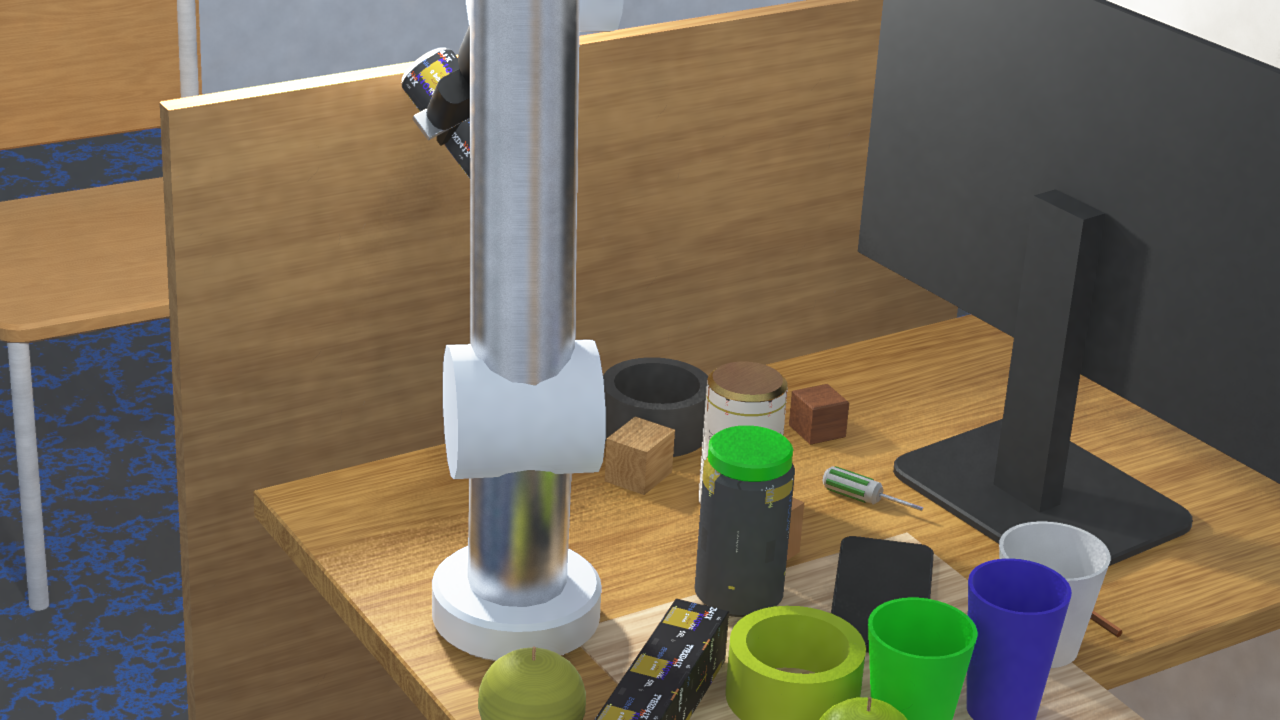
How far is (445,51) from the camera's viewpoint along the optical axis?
197.2 cm

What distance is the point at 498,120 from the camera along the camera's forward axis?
1624mm

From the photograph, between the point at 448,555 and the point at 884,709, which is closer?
the point at 884,709

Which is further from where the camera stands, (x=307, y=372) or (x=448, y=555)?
(x=307, y=372)

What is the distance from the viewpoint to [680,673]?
5.509 ft

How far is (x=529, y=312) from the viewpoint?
65.56 inches

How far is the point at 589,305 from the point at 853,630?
0.61 meters

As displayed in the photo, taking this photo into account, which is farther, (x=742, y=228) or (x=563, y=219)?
(x=742, y=228)

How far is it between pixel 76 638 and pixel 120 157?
175.2cm

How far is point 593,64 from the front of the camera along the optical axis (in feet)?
6.99

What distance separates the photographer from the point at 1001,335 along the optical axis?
2294mm

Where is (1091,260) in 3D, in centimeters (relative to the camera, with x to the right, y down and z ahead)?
(36.1, -8.0, 188.1)

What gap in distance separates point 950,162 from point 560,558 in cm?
51.1

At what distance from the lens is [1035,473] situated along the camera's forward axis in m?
1.97

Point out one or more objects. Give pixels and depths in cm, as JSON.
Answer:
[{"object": "block", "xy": [639, 455], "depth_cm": 197.6}, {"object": "cube", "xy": [818, 414], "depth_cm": 206.9}]

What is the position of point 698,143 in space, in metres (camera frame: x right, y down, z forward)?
(0.056, -0.206, 2.233)

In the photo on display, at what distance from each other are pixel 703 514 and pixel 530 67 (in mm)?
395

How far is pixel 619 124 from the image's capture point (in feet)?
7.13
